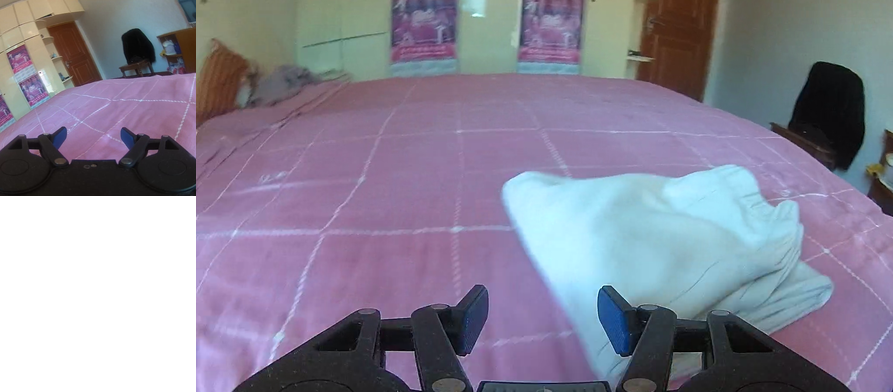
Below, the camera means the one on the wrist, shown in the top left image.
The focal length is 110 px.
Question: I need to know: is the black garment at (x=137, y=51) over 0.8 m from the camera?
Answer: Yes

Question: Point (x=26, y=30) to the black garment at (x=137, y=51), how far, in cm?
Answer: 219.4

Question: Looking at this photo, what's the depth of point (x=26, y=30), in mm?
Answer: 1599

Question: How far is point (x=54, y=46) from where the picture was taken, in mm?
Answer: 2373

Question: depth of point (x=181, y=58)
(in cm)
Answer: 122.7

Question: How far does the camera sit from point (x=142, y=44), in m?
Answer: 1.727

